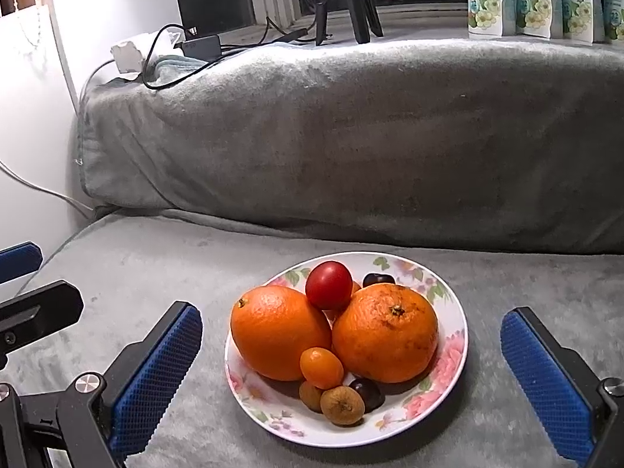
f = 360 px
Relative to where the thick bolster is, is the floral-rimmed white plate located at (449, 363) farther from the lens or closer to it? closer
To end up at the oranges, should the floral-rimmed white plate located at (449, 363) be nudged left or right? left
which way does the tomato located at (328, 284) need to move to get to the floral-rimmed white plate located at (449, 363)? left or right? right
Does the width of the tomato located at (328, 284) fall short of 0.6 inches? nope
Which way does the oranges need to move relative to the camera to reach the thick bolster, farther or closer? farther
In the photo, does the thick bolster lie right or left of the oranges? right
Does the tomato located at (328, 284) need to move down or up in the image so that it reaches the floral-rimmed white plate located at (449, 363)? down
